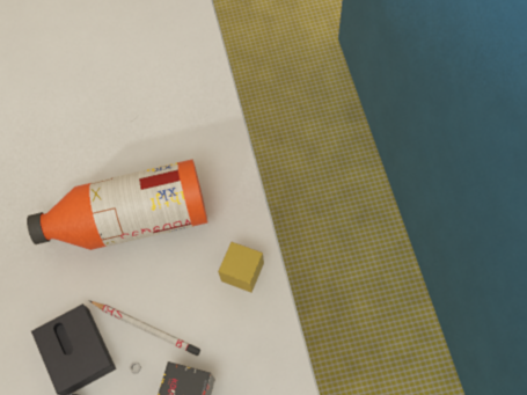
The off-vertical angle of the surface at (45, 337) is 90 deg.
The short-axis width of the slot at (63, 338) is 1.0 cm.
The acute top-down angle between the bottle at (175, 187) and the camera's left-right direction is 13 deg.
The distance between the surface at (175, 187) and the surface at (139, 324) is 13.5 cm.
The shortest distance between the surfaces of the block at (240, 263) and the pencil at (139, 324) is 6.7 cm.
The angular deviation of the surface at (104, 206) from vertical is 74 deg.
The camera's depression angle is 65 deg.
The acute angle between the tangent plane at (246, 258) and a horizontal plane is 0 deg.
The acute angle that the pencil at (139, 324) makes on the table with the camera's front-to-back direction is 61 deg.
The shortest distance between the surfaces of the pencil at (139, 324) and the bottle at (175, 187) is 4.9 cm.
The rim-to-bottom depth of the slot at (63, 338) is 0.9 cm.
